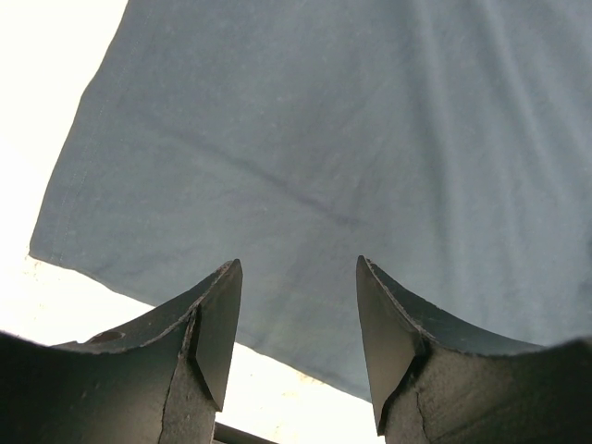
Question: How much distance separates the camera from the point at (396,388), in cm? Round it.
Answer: about 9 cm

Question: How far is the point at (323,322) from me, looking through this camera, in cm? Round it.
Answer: about 31 cm

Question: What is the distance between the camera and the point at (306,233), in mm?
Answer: about 293 mm

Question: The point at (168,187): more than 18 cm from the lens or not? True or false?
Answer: true

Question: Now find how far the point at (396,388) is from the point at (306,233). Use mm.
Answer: about 209 mm

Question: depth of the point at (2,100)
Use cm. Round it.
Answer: about 24 cm

